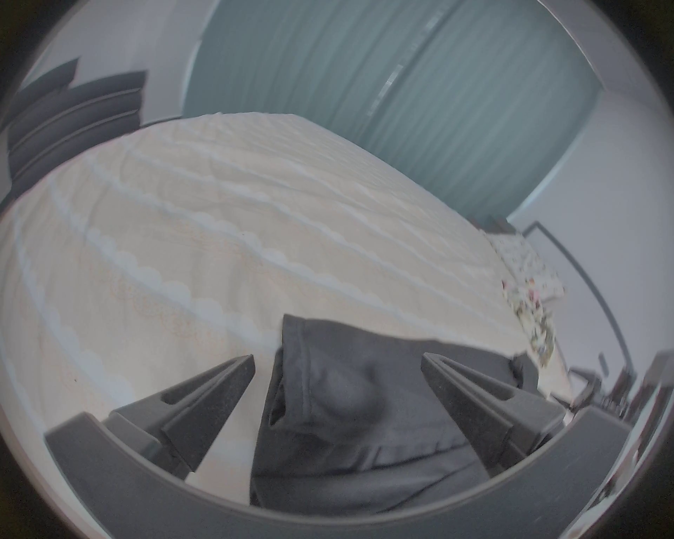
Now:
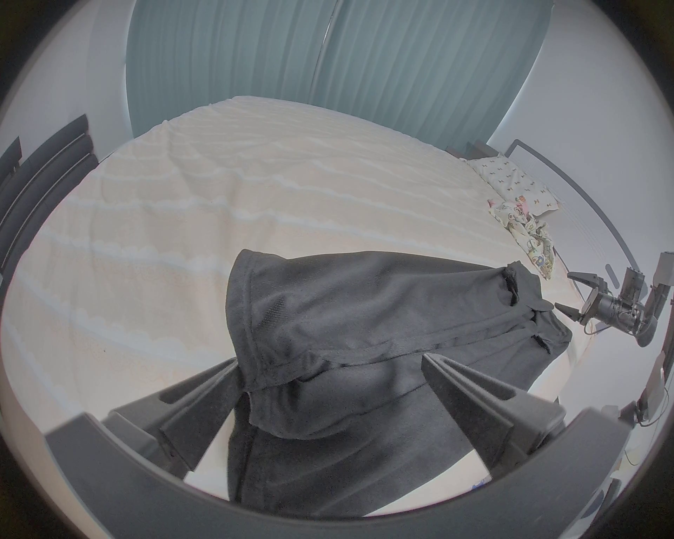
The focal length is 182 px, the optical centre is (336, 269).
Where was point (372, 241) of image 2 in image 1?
[409, 325]
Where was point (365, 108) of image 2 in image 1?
[404, 162]
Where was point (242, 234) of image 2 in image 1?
[276, 287]
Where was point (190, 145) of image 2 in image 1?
[236, 151]
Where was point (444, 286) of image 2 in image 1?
hidden
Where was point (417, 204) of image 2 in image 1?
[448, 283]
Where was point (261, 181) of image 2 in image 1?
[306, 223]
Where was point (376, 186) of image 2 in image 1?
[415, 257]
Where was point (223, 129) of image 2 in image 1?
[273, 144]
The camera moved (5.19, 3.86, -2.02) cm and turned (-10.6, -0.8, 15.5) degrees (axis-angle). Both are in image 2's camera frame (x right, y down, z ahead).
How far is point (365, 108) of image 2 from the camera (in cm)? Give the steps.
Match in image 1: (404, 162)
Lens distortion: too large to triangulate
Depth by eye ≈ 109.4 cm
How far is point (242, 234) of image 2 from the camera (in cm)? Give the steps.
Match in image 1: (276, 287)
Lens distortion: too large to triangulate
Depth by eye ≈ 17.6 cm
